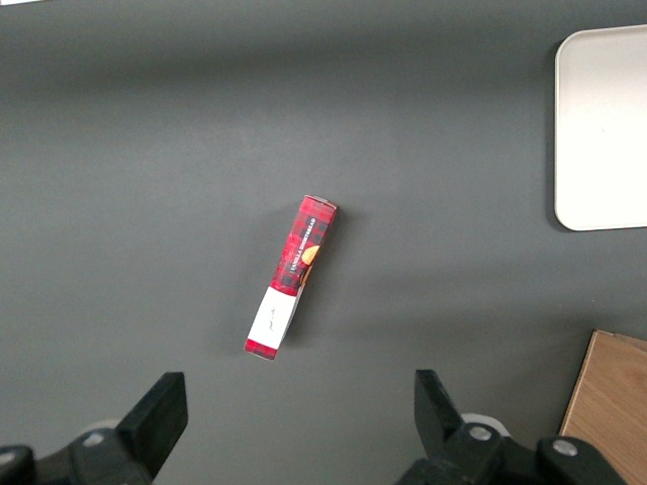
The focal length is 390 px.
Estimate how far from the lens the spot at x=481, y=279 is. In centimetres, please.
56.2 cm
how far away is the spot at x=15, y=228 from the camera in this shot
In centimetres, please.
57.4 cm
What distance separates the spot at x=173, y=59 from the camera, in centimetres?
53.6 cm
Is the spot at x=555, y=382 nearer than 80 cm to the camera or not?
yes
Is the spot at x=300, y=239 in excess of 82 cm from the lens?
no
